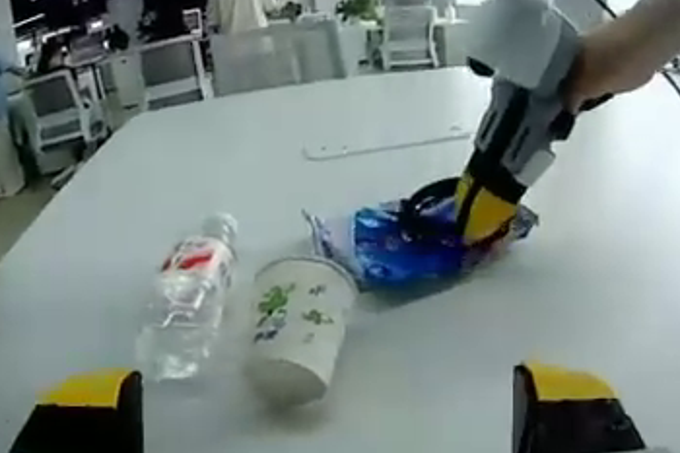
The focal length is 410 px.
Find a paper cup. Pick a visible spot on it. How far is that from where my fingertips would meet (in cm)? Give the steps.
Where the fingertips would meet: at (320, 351), depth ≈ 12.4 cm
Paper cup: at (300, 329), depth ≈ 22.5 cm
Forward = object depth − fingertip depth = 22.5 − 12.4 = 10.1 cm
Right of the fingertips ≈ -1.4 cm
Down from the fingertips ≈ 2.7 cm
Total distance = √(forward² + right² + down²) = √(10.1² + (-1.4)² + 2.7²) = 10.5 cm
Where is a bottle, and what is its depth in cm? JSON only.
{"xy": [189, 294], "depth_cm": 27.9}
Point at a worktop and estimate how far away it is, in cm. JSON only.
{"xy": [510, 313], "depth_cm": 28.4}
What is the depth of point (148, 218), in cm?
49.7
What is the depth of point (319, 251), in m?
0.370
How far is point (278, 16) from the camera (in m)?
2.792
